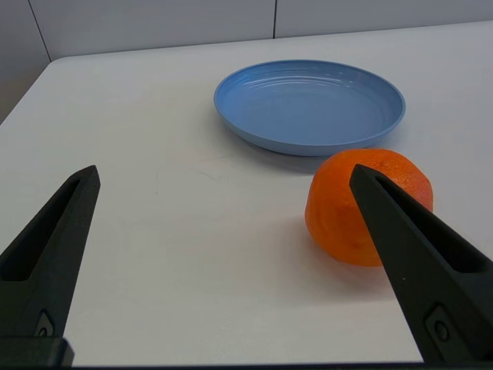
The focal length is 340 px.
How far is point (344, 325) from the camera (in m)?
0.205
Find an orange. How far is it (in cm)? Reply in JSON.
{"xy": [334, 217], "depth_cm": 21.3}
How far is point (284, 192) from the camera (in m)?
0.296
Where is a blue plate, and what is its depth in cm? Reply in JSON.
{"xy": [308, 108], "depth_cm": 39.1}
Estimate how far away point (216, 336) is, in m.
0.205
